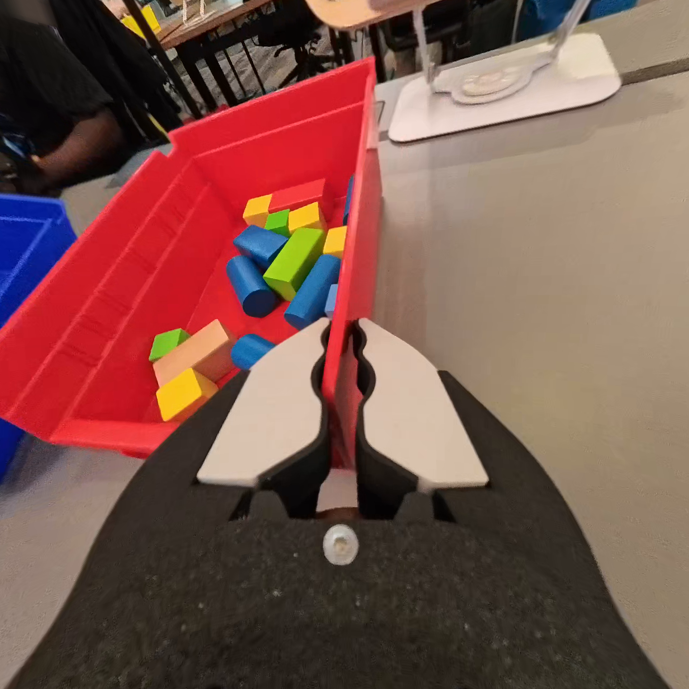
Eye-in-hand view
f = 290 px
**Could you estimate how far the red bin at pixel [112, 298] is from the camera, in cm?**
Around 22.2 centimeters.

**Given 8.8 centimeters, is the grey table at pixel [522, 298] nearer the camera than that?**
Nope

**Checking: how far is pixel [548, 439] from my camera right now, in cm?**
The depth is 15.3 centimeters.

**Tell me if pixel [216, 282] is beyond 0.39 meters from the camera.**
Nope

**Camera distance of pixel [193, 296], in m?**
Roughly 0.287 meters from the viewpoint.

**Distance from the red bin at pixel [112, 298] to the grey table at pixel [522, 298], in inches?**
Roughly 11.9 inches.

